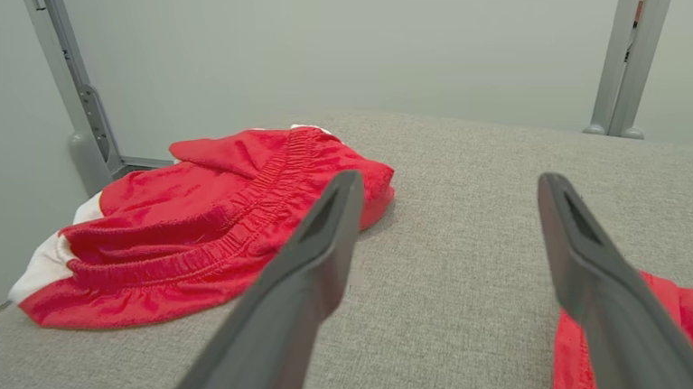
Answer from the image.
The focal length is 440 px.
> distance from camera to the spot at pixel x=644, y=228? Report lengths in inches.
10.7 in
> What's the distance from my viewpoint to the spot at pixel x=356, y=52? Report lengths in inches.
29.5 in
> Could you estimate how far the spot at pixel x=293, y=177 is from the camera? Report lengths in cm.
31.0 cm
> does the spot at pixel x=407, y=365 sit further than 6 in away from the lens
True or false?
true
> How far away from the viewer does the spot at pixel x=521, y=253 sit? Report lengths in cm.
26.6 cm
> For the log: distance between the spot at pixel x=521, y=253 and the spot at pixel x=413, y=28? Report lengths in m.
0.530 m
